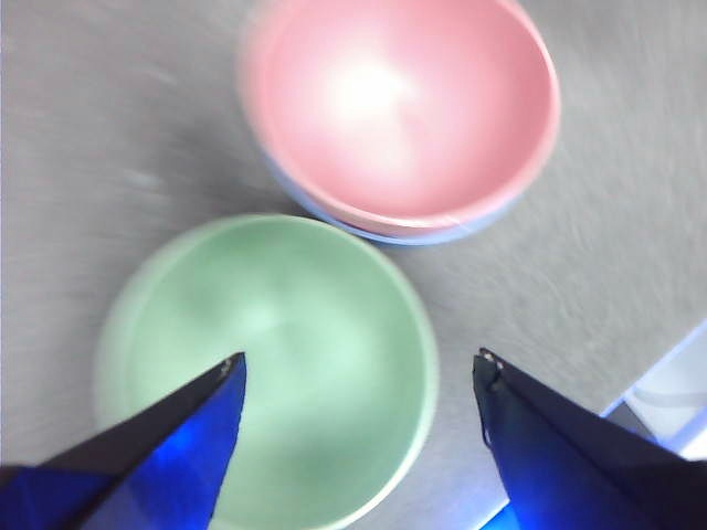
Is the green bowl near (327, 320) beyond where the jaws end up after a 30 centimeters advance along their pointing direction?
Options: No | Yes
No
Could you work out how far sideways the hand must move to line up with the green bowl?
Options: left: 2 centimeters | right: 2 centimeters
left: 2 centimeters
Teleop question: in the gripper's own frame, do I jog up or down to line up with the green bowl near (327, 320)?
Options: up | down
down
